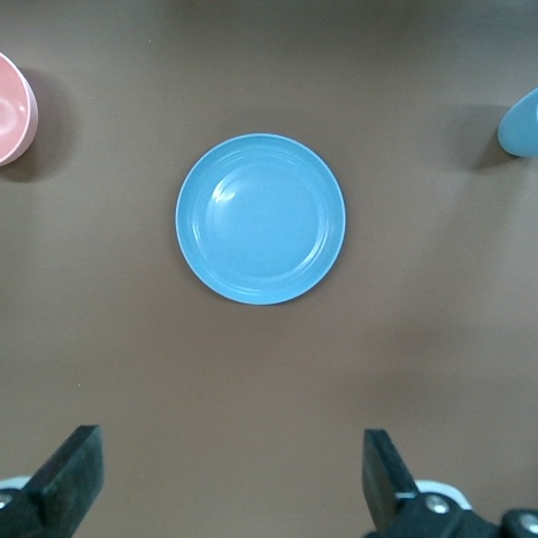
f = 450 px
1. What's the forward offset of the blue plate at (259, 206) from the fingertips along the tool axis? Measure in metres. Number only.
0.391
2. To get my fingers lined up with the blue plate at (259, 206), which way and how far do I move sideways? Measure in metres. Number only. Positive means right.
0.006
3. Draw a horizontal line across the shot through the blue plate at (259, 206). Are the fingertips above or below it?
below
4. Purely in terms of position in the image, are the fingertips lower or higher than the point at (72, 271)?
lower
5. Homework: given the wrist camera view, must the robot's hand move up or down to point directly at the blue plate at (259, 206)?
up
